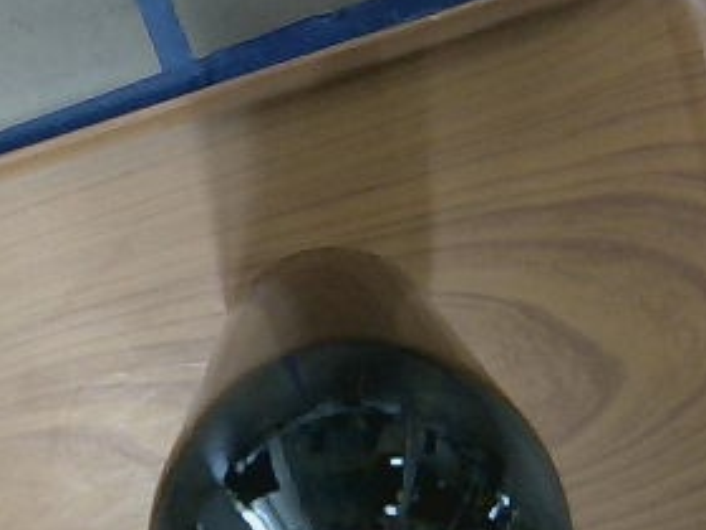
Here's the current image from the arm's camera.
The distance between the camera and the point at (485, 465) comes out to 18.7 centimeters.
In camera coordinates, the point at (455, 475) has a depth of 18.3 centimeters.
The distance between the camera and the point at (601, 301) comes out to 37.7 centimeters.
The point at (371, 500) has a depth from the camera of 17.6 centimeters.
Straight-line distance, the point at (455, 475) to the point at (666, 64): 21.4 centimeters.
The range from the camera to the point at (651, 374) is 38.6 centimeters.
